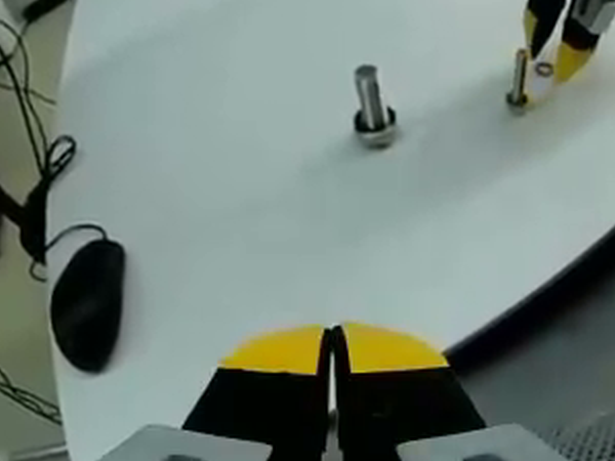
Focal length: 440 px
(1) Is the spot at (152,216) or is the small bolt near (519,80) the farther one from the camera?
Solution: The spot at (152,216)
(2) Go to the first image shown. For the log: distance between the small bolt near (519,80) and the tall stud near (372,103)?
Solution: 12.4 cm
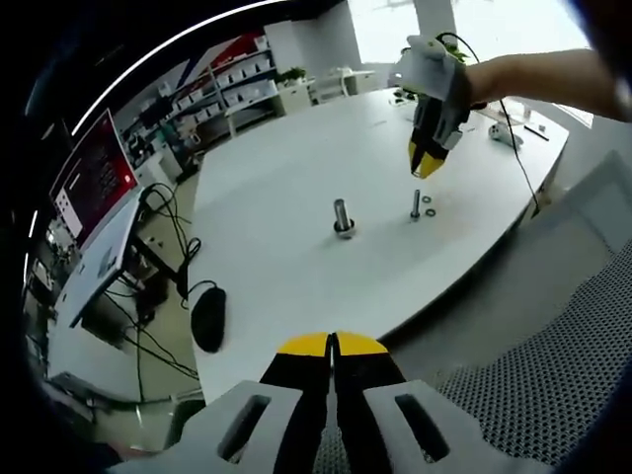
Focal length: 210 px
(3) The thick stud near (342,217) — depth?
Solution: 32.0 cm
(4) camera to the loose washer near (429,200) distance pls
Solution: 36.3 cm
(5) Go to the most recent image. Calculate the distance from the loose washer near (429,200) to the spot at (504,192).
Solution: 20.5 cm
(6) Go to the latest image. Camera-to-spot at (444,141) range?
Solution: 21.3 cm
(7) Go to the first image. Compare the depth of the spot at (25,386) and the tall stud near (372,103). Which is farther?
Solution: The spot at (25,386)
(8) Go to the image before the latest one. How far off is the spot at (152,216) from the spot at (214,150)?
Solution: 8.3 cm
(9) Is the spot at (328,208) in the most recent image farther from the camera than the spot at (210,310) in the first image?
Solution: Yes
